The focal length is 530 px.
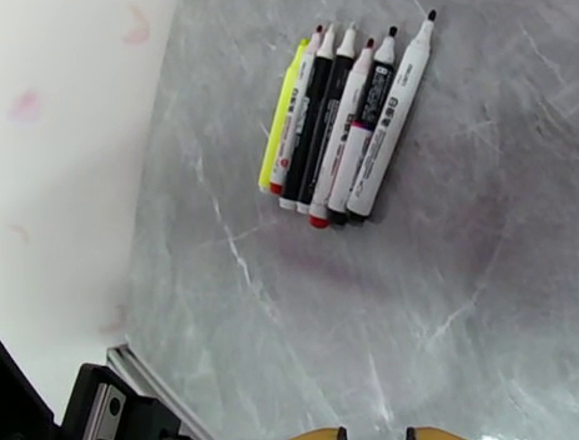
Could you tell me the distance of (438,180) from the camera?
29.5 cm

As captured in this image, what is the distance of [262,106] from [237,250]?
0.410 ft

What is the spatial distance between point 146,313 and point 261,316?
0.25m

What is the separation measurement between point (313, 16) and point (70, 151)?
413 millimetres

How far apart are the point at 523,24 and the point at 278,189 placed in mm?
213

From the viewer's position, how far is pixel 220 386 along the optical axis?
1.557ft

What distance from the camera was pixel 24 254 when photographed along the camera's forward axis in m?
0.65

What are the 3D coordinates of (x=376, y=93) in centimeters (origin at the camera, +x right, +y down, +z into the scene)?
(5.4, -8.0, 32.4)

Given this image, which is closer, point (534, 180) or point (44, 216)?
point (534, 180)

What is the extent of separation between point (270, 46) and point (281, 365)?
268mm

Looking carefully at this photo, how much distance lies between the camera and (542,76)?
0.24 m

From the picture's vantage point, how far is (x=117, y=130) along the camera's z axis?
0.69 m

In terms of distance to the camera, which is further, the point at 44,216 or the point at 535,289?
the point at 44,216

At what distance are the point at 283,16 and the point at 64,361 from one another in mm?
571

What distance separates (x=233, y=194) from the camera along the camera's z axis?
1.552 ft

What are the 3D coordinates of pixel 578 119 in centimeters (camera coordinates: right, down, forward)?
(14.0, -4.8, 22.7)

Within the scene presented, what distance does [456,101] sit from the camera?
28.8 centimetres

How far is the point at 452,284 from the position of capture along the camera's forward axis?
283mm

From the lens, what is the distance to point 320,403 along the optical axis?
1.192ft

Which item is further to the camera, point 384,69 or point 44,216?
point 44,216

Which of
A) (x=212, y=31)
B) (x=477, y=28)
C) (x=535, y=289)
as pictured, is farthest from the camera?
(x=212, y=31)

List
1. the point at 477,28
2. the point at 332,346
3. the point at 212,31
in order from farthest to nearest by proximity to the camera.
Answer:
the point at 212,31
the point at 332,346
the point at 477,28

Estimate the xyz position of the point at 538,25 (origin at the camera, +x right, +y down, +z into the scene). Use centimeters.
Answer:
(13.1, -10.4, 24.5)
